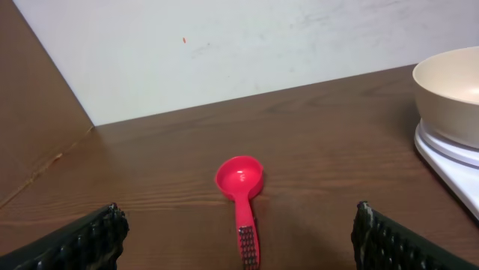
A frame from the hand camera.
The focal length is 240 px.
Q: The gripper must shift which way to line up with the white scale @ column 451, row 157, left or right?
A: Right.
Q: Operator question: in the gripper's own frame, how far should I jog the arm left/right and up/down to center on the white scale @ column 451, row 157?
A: 23.4 cm to the right and 6.9 cm down.
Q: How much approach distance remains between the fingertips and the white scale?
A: 16.0 cm.
